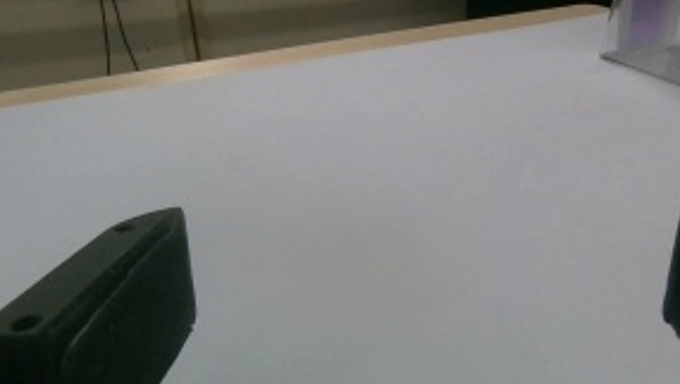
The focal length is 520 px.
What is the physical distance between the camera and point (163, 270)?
0.084 meters

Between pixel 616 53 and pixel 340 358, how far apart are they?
1.300ft

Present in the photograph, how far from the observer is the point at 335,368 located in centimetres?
18.5

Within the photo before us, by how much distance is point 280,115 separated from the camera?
357 mm

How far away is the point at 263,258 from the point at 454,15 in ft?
6.207

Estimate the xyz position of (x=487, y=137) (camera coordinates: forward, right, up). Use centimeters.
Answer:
(32.9, 9.6, 3.5)

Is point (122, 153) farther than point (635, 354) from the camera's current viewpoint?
Yes

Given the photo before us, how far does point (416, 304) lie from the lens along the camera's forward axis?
21.0 cm

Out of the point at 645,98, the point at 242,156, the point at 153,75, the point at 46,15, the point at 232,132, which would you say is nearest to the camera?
the point at 242,156

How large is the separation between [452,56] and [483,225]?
0.817 ft

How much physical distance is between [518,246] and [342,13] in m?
1.571

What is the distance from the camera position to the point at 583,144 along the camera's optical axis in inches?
12.58

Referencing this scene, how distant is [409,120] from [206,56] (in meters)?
1.313

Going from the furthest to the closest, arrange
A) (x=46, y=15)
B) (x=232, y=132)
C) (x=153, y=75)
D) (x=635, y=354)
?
(x=46, y=15)
(x=153, y=75)
(x=232, y=132)
(x=635, y=354)

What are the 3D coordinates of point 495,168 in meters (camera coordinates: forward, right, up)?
(0.297, 0.091, 0.014)

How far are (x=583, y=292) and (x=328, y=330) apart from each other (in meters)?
0.109

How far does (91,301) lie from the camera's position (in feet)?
0.220

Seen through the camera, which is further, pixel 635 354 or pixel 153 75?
pixel 153 75

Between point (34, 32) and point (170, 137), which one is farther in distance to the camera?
point (34, 32)

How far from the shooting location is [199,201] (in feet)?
0.895

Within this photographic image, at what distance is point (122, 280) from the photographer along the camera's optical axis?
0.073 metres

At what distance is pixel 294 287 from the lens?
220 millimetres

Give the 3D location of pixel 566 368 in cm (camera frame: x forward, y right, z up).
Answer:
(18.2, 8.3, -6.4)
